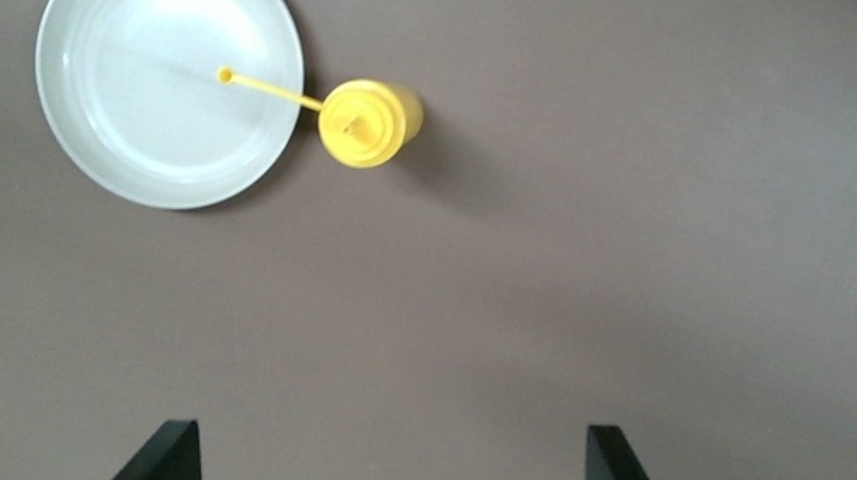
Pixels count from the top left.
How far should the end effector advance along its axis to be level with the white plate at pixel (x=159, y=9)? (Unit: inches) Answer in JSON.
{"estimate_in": 13.7}
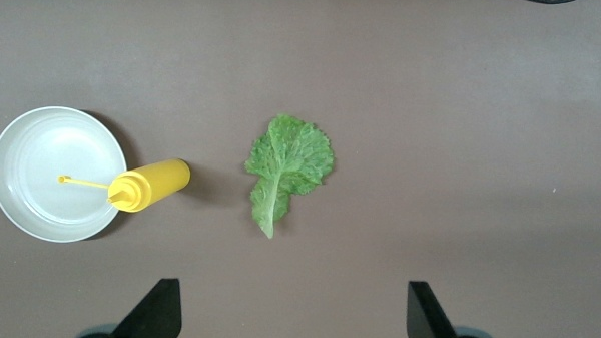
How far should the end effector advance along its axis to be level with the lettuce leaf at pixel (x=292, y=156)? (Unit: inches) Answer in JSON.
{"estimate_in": 15.7}
